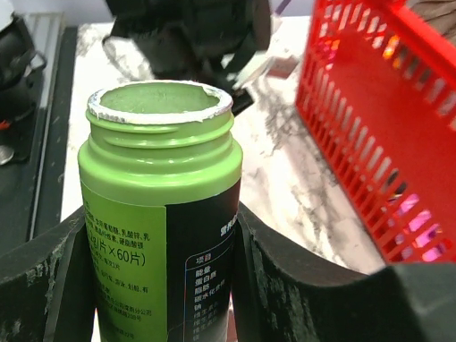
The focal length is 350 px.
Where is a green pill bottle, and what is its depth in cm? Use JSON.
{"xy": [160, 158], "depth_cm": 8.5}
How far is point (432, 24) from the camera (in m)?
0.290
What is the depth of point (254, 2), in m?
0.265
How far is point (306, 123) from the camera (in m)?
0.519
